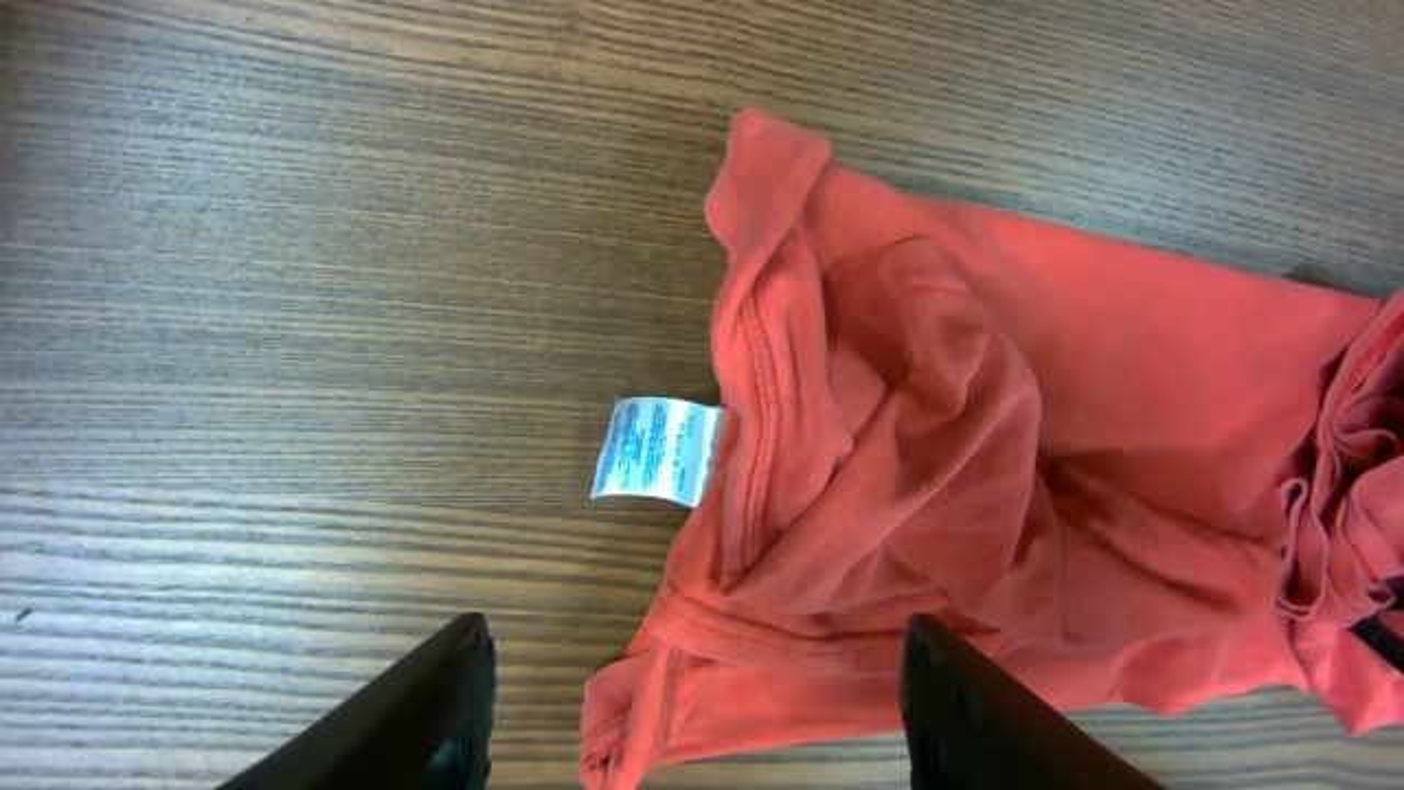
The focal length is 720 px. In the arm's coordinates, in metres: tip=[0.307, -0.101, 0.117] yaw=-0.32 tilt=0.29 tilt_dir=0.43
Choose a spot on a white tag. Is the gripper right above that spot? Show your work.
White tag: at (665, 431)
Spot straight below the gripper: (609, 400)
Error right in the picture ≈ 0.016 m
Error up in the picture ≈ -0.008 m
Picture right, in the arm's axes = (cos(yaw), sin(yaw)) = (cos(-0.32), sin(-0.32)) = (0.949, -0.315)
Picture up, in the arm's axes = (-sin(yaw), cos(yaw)) = (0.315, 0.949)
Move = error right × picture right + error up × picture up = 0.016 × (0.949, -0.315) + (-0.008) × (0.315, 0.949) = (0.013, -0.013) m
New position = tip + move = (0.307, -0.101) + (0.013, -0.013) = (0.320, -0.114) m
Distance to move = √(0.013² + (-0.013)²) = 0.018 m
Lined up (within 0.02 m)? 0.018 < 0.02, so yes
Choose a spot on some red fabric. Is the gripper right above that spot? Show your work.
Red fabric: at (1060, 442)
Spot straight below the gripper: (609, 400)
Error right in the picture ≈ 0.154 m
Error up in the picture ≈ -0.020 m
Picture right, in the arm's axes = (cos(yaw), sin(yaw)) = (cos(-0.32), sin(-0.32)) = (0.949, -0.315)
Picture up, in the arm's axes = (-sin(yaw), cos(yaw)) = (0.315, 0.949)
Move = error right × picture right + error up × picture up = 0.154 × (0.949, -0.315) + (-0.020) × (0.315, 0.949) = (0.140, -0.067) m
New position = tip + move = (0.307, -0.101) + (0.140, -0.067) = (0.447, -0.168) m
Distance to move = √(0.140² + (-0.067)²) = 0.155 m
Lined up (within 0.02 m)? 0.155 ≥ 0.02, so no
